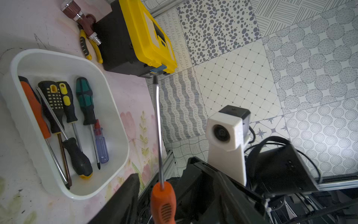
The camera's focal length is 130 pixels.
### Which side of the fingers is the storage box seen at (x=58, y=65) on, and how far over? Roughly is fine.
left: 0.24 m

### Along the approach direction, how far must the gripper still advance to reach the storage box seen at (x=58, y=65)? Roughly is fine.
~0.20 m

